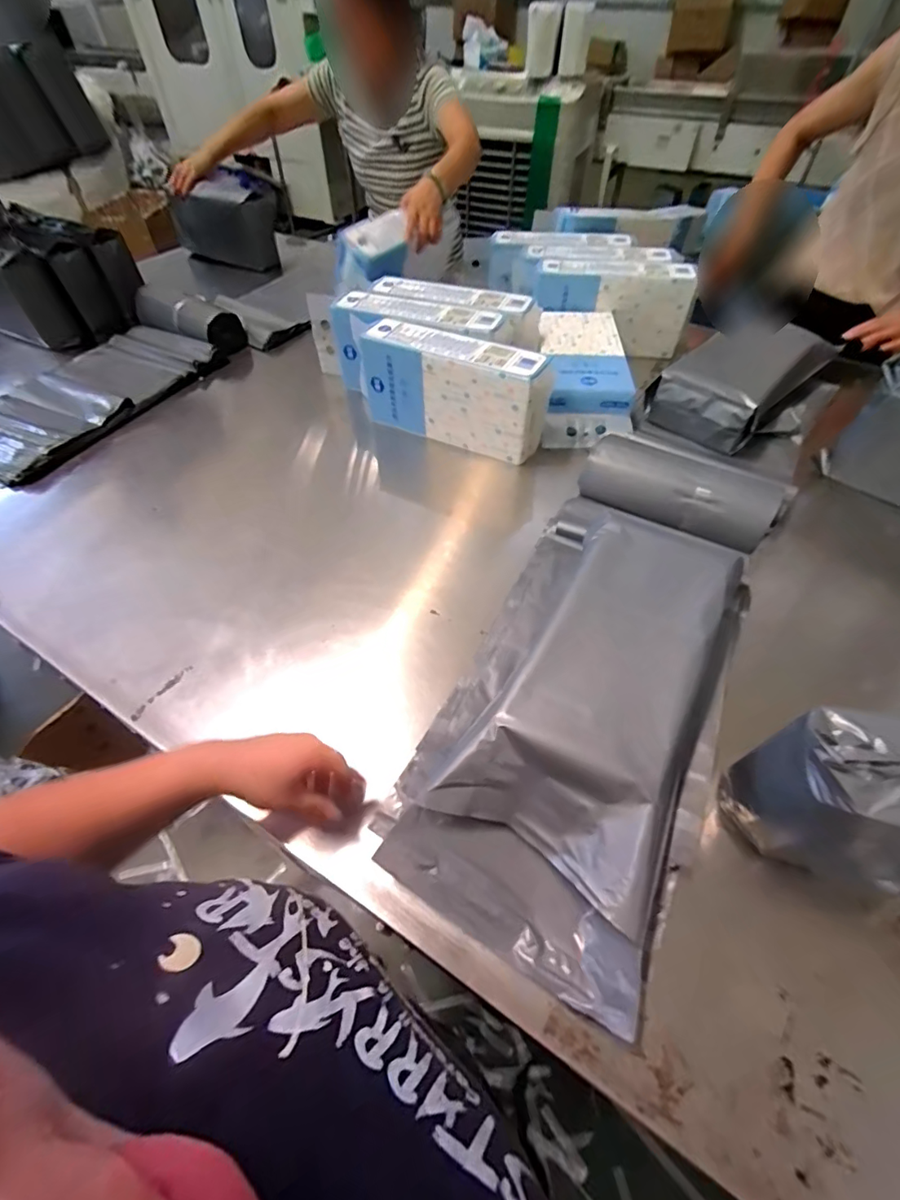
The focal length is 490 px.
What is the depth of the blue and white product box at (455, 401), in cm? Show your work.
Edge pixels: (360, 367), (546, 414)
Real size ≈ 33.1 cm
Size in pixels = √((546 - 360)² + (414 - 367)²) = 192 px
Distance = focal length · real size / size in pixels = 490 · 33.1 / 192 = 84.5 cm
